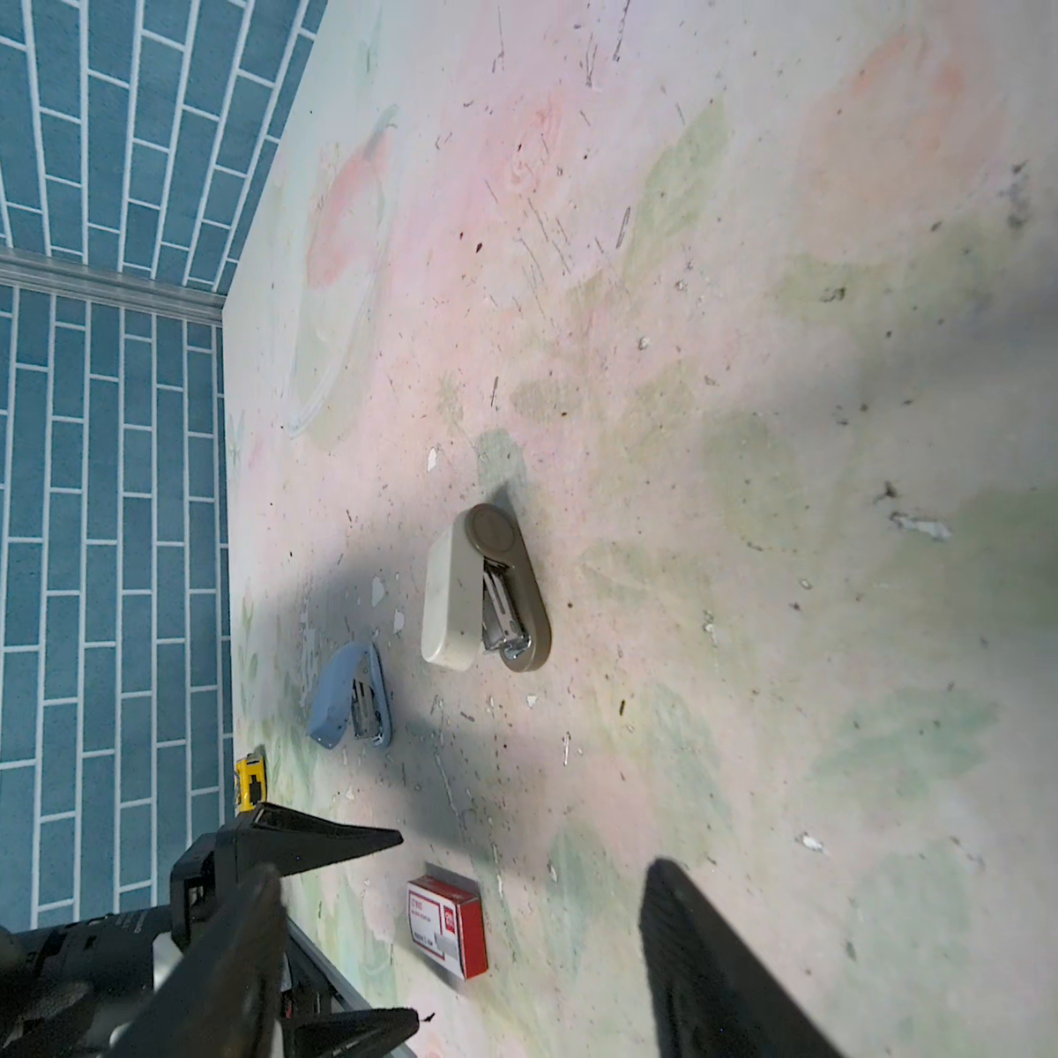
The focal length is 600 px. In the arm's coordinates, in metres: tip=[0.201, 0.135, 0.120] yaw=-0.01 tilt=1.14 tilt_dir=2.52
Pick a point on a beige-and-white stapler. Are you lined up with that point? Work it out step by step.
Beige-and-white stapler: at (482, 592)
Where the gripper would land if lowered vertically: (832, 788)
Offset right in the picture ≈ -0.121 m
Offset up in the picture ≈ 0.048 m
Picture right, in the arm's axes = (cos(yaw), sin(yaw)) = (cos(-0.01), sin(-0.01)) = (1.000, -0.010)
Picture up, in the arm's axes = (-sin(yaw), cos(yaw)) = (0.010, 1.000)
Move = offset right · picture right + offset up · picture up = -0.121 · (1.000, -0.010) + 0.048 · (0.010, 1.000) = (-0.121, 0.049) m
Target = tip + move = (0.201, 0.135) + (-0.121, 0.049) = (0.080, 0.184) m
Length of the move = √((-0.121)² + 0.049²) = 0.131 m
Lined up (within 0.02 m)? 0.131 ≥ 0.02, so no
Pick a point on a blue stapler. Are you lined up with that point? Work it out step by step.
Blue stapler: at (353, 703)
Where the gripper would land if lowered vertically: (832, 788)
Offset right in the picture ≈ -0.271 m
Offset up in the picture ≈ -0.014 m, after correcting for the viewing angle (in raw pixels, the point is above the landing spot)
Picture right, in the arm's axes = (cos(yaw), sin(yaw)) = (cos(-0.01), sin(-0.01)) = (1.000, -0.010)
Picture up, in the arm's axes = (-sin(yaw), cos(yaw)) = (0.010, 1.000)
Move = offset right · picture right + offset up · picture up = -0.271 · (1.000, -0.010) + (-0.014) · (0.010, 1.000) = (-0.271, -0.011) m
Target = tip + move = (0.201, 0.135) + (-0.271, -0.011) = (-0.070, 0.124) m
Length of the move = √((-0.271)² + (-0.011)²) = 0.271 m
Lined up (within 0.02 m)? 0.271 ≥ 0.02, so no
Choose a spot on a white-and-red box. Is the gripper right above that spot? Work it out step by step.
White-and-red box: at (445, 927)
Where the gripper would land if lowered vertically: (832, 788)
Offset right in the picture ≈ -0.176 m
Offset up in the picture ≈ -0.101 m
Picture right, in the arm's axes = (cos(yaw), sin(yaw)) = (cos(-0.01), sin(-0.01)) = (1.000, -0.010)
Picture up, in the arm's axes = (-sin(yaw), cos(yaw)) = (0.010, 1.000)
Move = offset right · picture right + offset up · picture up = -0.176 · (1.000, -0.010) + (-0.101) · (0.010, 1.000) = (-0.177, -0.099) m
Target = tip + move = (0.201, 0.135) + (-0.177, -0.099) = (0.024, 0.036) m
Length of the move = √((-0.177)² + (-0.099)²) = 0.203 m
Lined up (within 0.02 m)? 0.203 ≥ 0.02, so no
